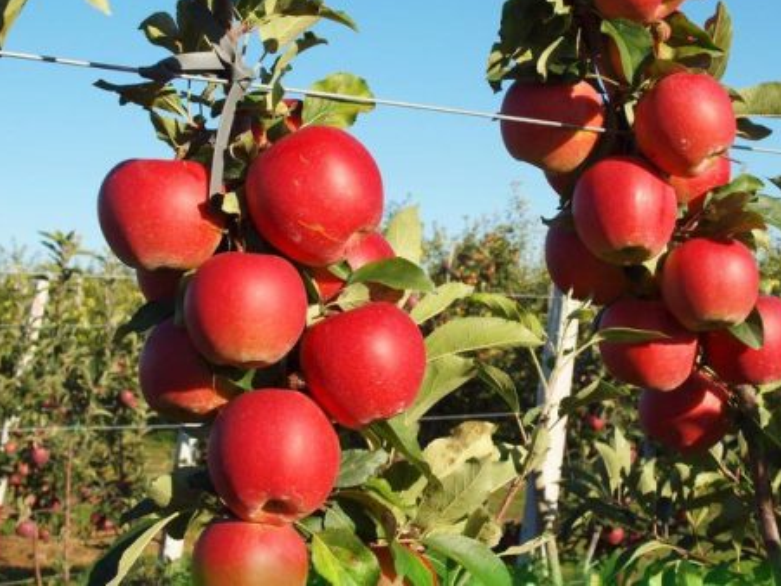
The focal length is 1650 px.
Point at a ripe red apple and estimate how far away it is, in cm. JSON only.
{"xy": [314, 195], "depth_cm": 93.0}
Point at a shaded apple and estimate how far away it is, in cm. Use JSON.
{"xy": [272, 456], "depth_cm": 91.1}
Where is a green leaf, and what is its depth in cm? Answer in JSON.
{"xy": [478, 337], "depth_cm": 108.0}
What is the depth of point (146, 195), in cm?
95.1
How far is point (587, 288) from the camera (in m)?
1.201
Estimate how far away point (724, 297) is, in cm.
112.0
